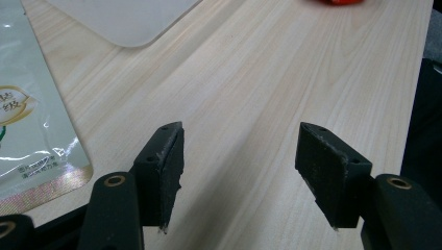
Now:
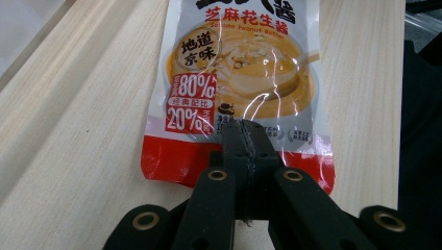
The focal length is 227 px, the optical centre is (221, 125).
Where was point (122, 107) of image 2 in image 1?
[250, 31]
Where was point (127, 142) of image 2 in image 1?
[252, 46]
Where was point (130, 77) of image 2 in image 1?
[255, 18]
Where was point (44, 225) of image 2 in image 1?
[208, 70]
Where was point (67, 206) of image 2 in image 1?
[220, 66]
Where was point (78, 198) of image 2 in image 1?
[225, 64]
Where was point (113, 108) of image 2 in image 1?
[245, 30]
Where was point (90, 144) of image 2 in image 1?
[232, 42]
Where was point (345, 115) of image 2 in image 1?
[379, 65]
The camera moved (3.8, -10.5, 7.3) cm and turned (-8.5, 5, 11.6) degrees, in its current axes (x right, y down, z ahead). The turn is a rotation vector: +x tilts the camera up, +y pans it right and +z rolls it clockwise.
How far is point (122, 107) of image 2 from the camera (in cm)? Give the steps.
Same point in image 1: (250, 31)
Lens distortion: small
Without the rotation = (250, 31) rotated by (8.5, -5, -11.6) degrees = (207, -13)
Shift in y = -13 - 107 = -120 px
Pixels from centre = -13 - 125 = -138 px
Depth = (focal length * move down - pixels from centre * move ahead) / shift = (227 * (-10.5) - (-138) * 7.3) / (-120) = (-2383.5 - (-1007.4)) / (-120) = -1376.1 / (-120) = 11.5 cm
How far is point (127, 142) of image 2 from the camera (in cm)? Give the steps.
Same point in image 1: (252, 46)
Lens distortion: small
Without the rotation = (252, 46) rotated by (8.5, -5, -11.6) degrees = (212, 4)
Shift in y = 4 - 142 = -138 px
Pixels from centre = 4 - 125 = -121 px
Depth = (focal length * move down - pixels from centre * move ahead) / shift = (227 * (-10.5) - (-121) * 7.3) / (-138) = (-2383.5 - (-883.3)) / (-138) = -1500.2 / (-138) = 10.9 cm
